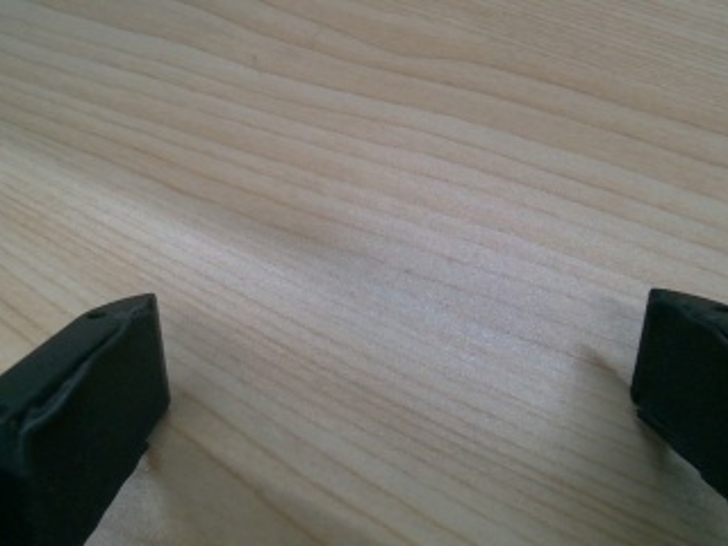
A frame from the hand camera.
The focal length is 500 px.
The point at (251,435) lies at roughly 0.103 m from the camera.
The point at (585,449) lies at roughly 0.102 m from the camera.
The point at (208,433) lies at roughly 0.102 m from the camera.
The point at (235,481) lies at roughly 0.099 m from the camera.
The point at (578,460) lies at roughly 0.101 m from the camera.
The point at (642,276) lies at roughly 0.119 m from the camera.
